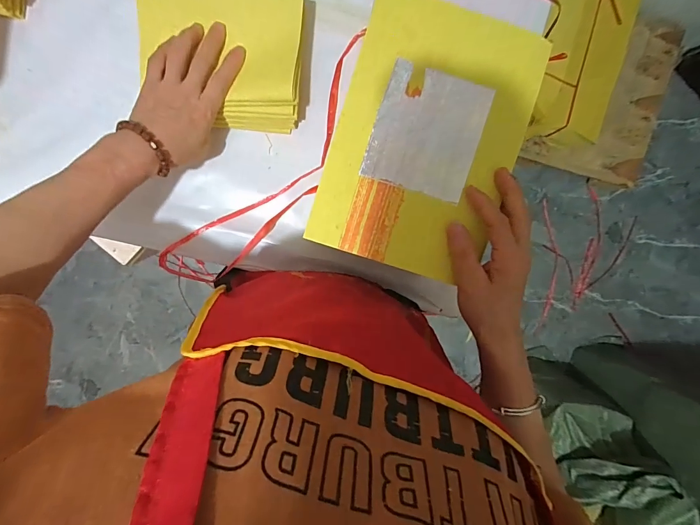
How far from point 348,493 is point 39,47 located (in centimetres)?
55.0

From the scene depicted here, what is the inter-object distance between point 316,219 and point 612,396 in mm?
1530

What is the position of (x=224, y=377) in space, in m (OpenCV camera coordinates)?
(-0.063, 0.057, 0.183)

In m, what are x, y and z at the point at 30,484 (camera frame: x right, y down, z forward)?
(-0.124, 0.085, 0.139)

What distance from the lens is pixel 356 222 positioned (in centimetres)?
32.0

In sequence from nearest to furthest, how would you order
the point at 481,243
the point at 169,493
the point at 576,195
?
the point at 169,493
the point at 481,243
the point at 576,195

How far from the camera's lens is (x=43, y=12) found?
0.386m

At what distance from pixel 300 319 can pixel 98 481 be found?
0.437 ft

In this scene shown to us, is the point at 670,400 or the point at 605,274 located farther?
the point at 605,274

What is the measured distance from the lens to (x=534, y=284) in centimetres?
151.5

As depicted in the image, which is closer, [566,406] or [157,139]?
[157,139]

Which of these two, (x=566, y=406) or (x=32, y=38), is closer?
(x=32, y=38)

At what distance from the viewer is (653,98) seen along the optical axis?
4.239ft

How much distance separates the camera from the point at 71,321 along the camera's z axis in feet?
4.166

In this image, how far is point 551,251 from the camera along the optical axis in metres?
1.464

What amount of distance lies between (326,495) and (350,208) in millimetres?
217

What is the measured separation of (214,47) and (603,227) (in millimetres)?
1562

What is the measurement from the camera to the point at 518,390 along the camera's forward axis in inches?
12.93

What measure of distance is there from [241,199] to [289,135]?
3.79 inches

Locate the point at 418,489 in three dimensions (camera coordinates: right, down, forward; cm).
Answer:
(3.0, 10.1, 17.1)

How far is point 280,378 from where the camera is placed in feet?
0.618

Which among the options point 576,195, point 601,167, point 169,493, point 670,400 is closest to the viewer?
point 169,493

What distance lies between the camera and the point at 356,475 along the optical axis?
169mm
